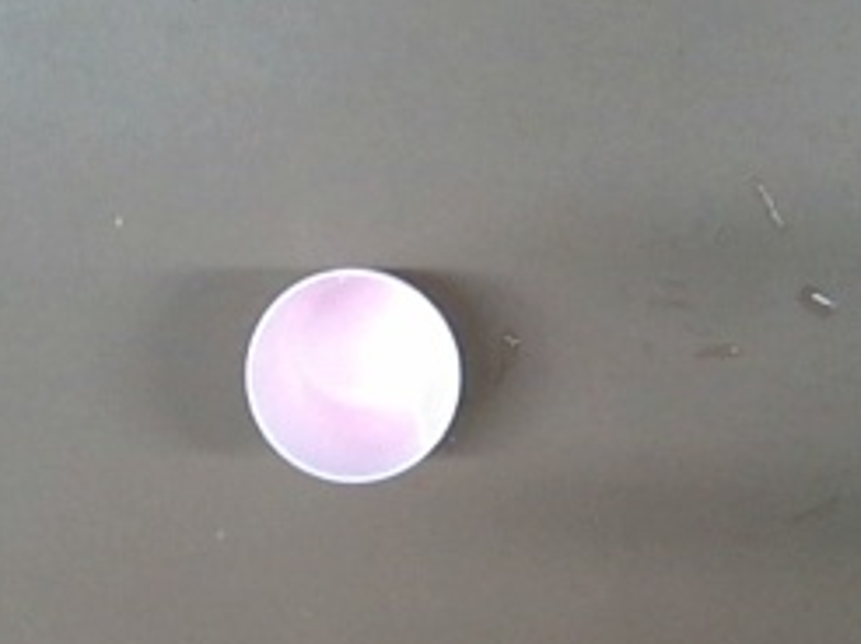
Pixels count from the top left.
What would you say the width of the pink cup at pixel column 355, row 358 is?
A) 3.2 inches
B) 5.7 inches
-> A) 3.2 inches
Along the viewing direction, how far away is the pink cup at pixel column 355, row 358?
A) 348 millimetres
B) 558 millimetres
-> B) 558 millimetres
